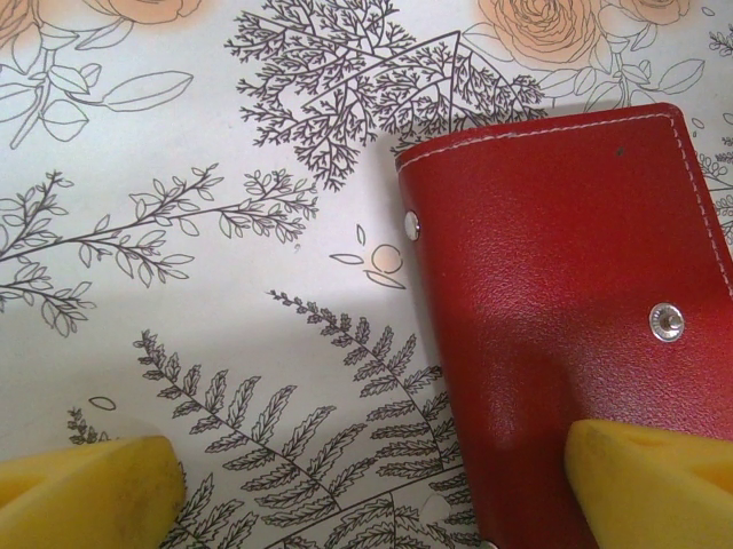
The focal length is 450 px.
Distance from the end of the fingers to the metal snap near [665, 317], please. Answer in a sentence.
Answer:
The Euclidean distance from the gripper fingertips to the metal snap near [665, 317] is 7 centimetres.
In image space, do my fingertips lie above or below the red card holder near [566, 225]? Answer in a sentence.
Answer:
The fingertips appear below the red card holder near [566, 225] in the 2D image.
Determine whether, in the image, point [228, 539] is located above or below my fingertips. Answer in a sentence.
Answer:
In the image, point [228, 539] is below the fingertips.
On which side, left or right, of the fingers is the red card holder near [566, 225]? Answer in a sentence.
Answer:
Compared with the jaws, the red card holder near [566, 225] is off to the right.
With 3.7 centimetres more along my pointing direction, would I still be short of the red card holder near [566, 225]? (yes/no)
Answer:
No
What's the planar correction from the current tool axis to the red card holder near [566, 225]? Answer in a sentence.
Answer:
The in-plane displacement from the gripper axis to the red card holder near [566, 225] amounts to 4 centimetres right and 4 centimetres up.
